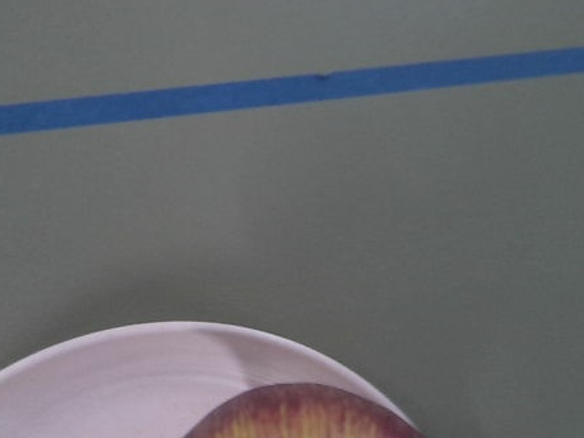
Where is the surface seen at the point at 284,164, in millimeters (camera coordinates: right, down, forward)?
(-3, -20, 219)

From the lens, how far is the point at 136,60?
8.35 inches

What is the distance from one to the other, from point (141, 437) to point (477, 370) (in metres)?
0.12

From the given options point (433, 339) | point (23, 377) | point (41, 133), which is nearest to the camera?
point (23, 377)

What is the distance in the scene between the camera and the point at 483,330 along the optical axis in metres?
0.23

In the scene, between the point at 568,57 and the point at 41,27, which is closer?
the point at 41,27

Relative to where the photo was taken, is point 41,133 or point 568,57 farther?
point 568,57

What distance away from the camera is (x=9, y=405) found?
0.18 metres

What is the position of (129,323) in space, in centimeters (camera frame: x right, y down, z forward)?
(-5.5, 3.6, 20.6)

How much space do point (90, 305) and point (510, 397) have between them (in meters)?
0.15

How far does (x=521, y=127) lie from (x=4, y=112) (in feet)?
0.61

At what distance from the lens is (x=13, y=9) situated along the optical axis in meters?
0.20

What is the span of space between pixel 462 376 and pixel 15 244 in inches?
6.46

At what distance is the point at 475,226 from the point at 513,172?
0.085ft

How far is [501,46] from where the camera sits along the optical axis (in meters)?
0.24

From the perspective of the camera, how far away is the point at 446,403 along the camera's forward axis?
22.4 centimetres

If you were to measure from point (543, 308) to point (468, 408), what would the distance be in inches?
1.86

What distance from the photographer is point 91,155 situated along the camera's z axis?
207 millimetres

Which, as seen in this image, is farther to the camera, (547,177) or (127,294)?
(547,177)

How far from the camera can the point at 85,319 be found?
0.666 feet

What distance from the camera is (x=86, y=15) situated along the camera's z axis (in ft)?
0.69

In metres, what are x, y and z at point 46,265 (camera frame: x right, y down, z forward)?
(-0.082, 0.016, 0.202)

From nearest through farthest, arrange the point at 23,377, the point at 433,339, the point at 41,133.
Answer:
the point at 23,377, the point at 41,133, the point at 433,339
